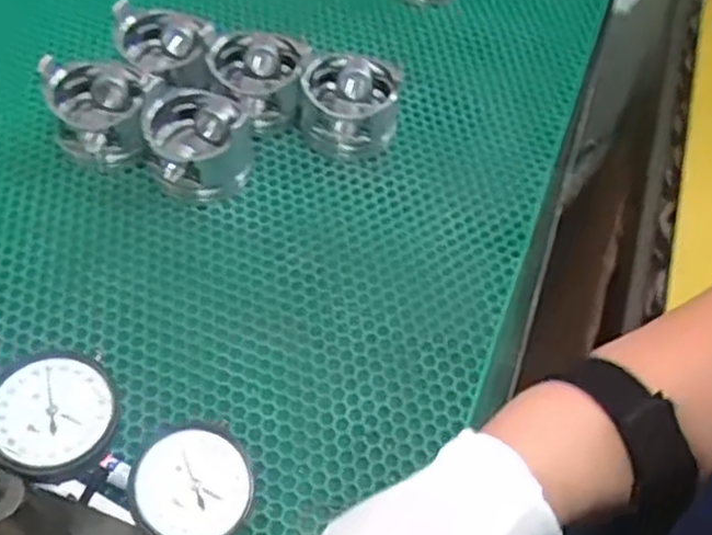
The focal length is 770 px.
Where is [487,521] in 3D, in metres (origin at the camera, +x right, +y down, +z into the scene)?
(0.046, 0.088, 0.267)

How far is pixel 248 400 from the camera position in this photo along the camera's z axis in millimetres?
571

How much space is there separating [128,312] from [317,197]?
207 mm

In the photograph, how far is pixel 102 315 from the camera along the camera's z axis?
23.87 inches

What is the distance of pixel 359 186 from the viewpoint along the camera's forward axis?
0.735m

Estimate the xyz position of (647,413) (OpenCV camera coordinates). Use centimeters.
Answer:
(10.8, 5.4, 28.5)

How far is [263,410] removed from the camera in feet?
1.859

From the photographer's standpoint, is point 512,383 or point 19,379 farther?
point 512,383

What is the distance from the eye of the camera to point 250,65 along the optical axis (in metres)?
0.797

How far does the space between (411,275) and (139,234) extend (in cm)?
24.0

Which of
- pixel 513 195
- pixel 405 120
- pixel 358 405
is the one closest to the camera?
pixel 358 405

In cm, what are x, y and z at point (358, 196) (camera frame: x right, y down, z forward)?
(0.3, -6.7, 72.6)

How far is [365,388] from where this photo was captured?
58.3 cm

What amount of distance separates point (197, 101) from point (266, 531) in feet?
1.302

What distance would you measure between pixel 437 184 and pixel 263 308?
8.86 inches

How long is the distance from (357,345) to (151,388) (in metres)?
0.161

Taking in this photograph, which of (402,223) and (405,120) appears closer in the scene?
(402,223)

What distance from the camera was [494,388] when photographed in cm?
60.0

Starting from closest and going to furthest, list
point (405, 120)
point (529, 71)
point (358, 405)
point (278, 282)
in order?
point (358, 405), point (278, 282), point (405, 120), point (529, 71)

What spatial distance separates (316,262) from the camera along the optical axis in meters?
0.665

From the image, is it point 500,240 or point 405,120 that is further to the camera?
point 405,120

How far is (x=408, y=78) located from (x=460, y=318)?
33.6 centimetres

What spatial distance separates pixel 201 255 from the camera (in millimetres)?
654
